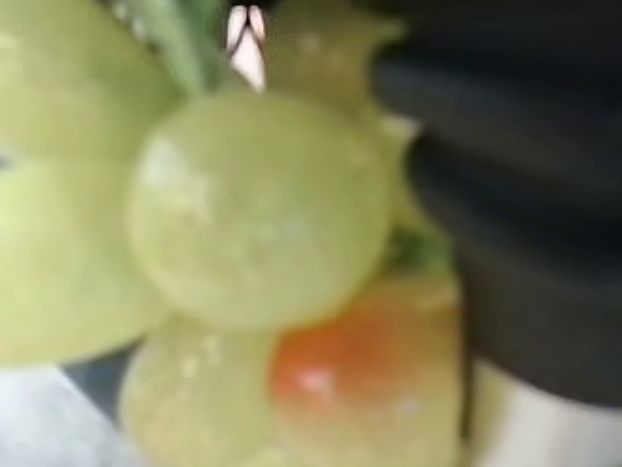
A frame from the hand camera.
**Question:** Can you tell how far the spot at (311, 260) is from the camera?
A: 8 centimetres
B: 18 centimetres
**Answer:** A

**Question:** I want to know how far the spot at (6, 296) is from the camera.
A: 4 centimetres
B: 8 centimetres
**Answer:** B

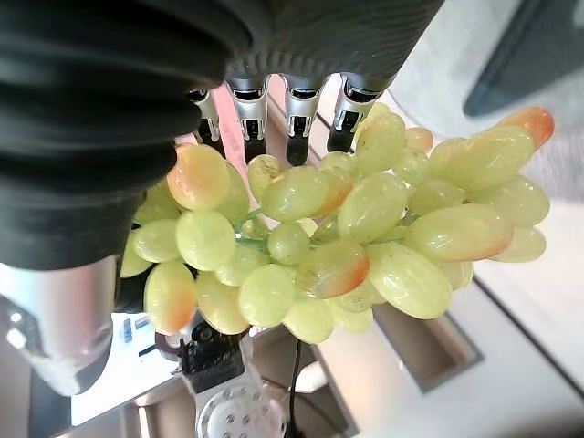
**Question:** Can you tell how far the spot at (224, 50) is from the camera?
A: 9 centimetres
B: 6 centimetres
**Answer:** B

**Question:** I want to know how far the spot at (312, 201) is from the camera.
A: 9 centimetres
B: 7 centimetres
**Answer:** A

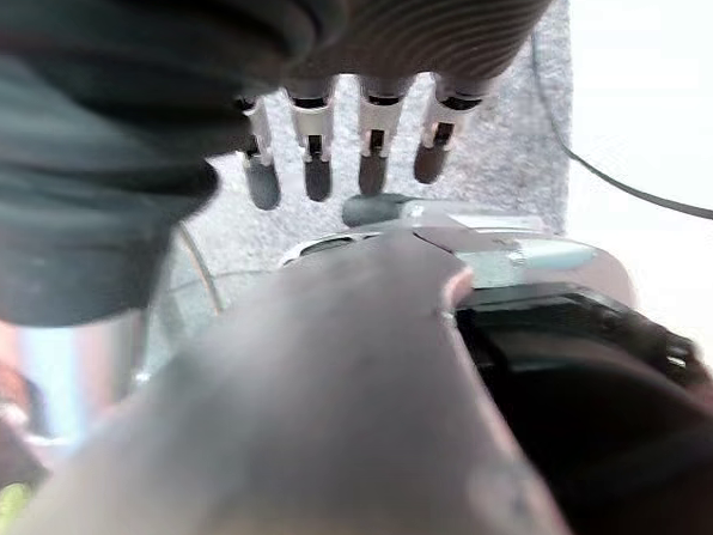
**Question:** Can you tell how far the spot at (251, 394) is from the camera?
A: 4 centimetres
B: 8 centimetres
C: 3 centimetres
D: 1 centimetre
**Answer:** B

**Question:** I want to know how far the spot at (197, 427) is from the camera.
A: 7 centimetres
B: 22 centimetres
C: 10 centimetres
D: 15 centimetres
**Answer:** A

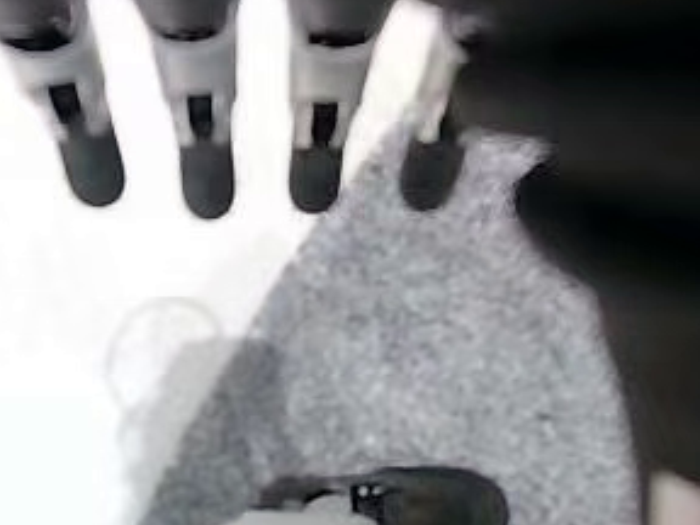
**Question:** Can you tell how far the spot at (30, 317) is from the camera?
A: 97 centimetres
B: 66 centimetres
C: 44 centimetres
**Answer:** B

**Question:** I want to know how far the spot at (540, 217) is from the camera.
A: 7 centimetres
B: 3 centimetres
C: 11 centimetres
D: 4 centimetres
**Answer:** A

